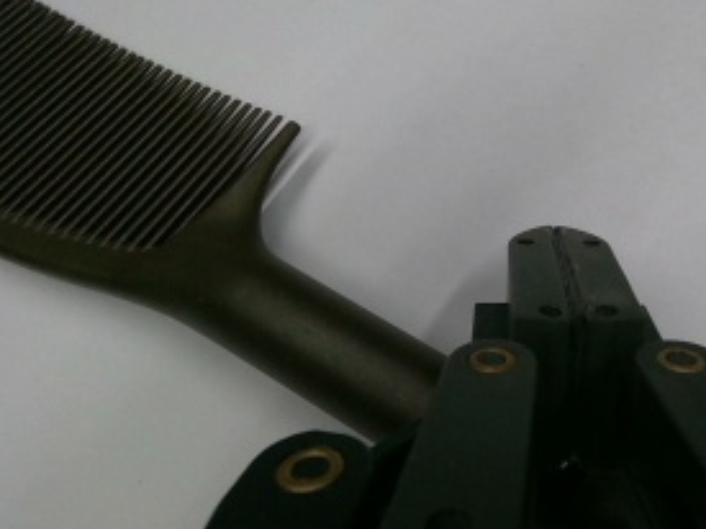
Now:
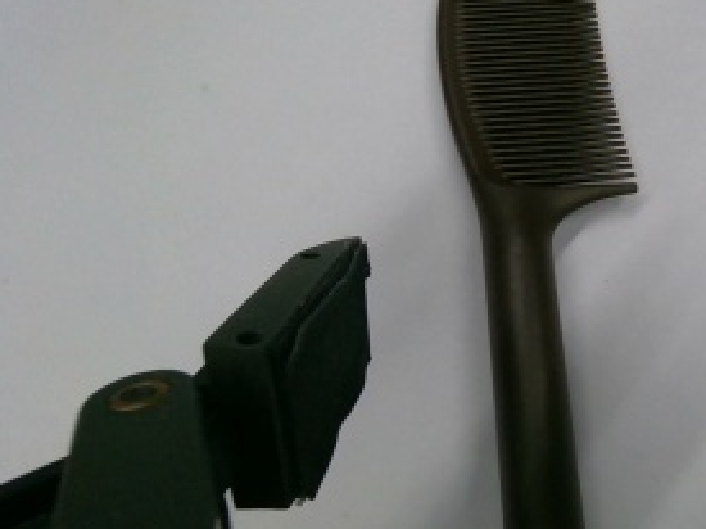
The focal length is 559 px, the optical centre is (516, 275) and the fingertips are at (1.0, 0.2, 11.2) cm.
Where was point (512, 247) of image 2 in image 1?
[234, 295]
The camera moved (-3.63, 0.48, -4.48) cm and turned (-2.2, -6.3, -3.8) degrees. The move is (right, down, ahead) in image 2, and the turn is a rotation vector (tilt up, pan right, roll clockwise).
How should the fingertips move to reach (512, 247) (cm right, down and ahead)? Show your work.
Match in image 1: (234, 295)
Lens distortion: small
Without the rotation = (234, 295) rotated by (2.2, 6.3, 3.8) degrees = (307, 257)
Disparity in x = 307 − 512 = -205 px
Pixels from centre = 307 − 516 = -209 px
Depth = (focal length × move right − pixels from centre × move ahead) / disparity = (559 × (-3.63) − (-209) × (-4.48)) / (-205) = (-2029.17 − 936.32) / (-205) = -2965.49 / (-205) = 14.5 cm
Right of the camera = (x − centre x) × depth / focal length = (512 − 516) × 14.5 / 559 = -0.1 cm
Down from the camera = (y − centre y) × depth / focal length = (247 − 275) × 14.5 / 559 = -0.7 cm
Offset = (right, down, depth) − fingertips = (-0.1, -0.7, 14.5) − (1.0, 0.2, 11.2) = (-1.1, -0.9, 3.3) cm
Would closing now pinch that exact spot? no
